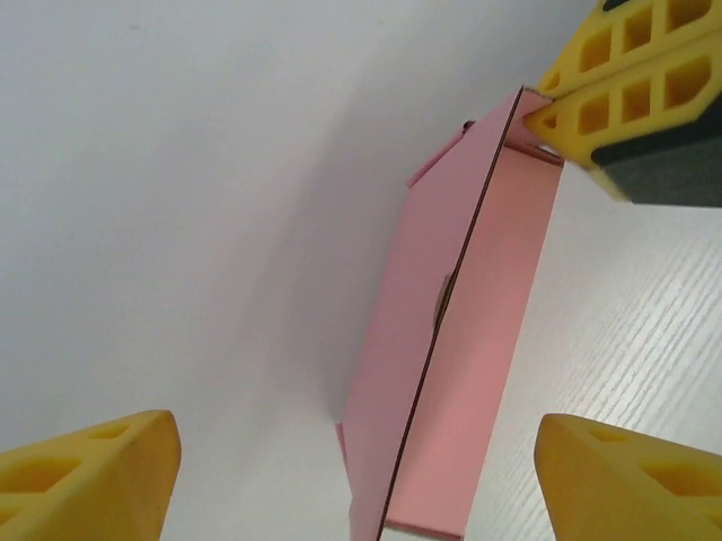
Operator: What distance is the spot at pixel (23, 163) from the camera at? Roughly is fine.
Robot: 0.32 m.
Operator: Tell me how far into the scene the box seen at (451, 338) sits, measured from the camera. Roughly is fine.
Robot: 0.16 m.
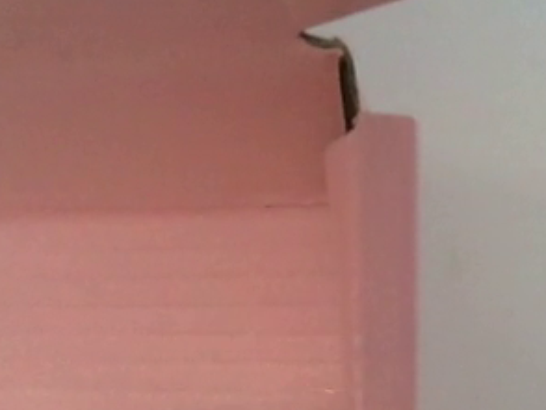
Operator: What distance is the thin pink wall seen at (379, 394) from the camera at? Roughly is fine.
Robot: 0.06 m.
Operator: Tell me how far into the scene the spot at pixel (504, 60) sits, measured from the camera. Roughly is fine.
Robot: 0.20 m.
